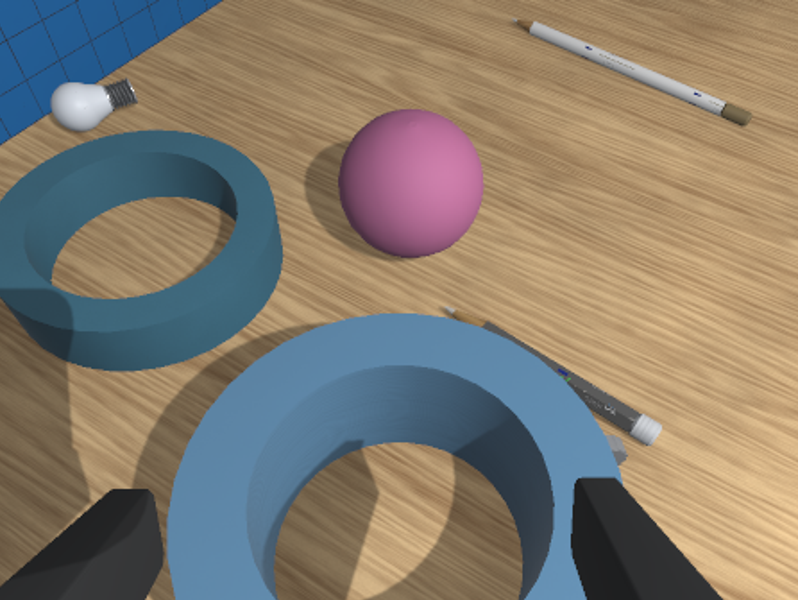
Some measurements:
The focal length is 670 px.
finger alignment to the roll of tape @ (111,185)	0.117m left; 0.037m up
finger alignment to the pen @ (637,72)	0.125m right; 0.084m up
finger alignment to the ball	0.007m right; 0.042m up
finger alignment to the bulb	0.137m left; 0.069m up
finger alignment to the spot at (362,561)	0.008m left; 0.064m down
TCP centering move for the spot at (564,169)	0.078m right; 0.040m up
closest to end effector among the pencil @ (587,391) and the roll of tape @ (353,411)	The roll of tape
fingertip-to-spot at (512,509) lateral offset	0.039m right
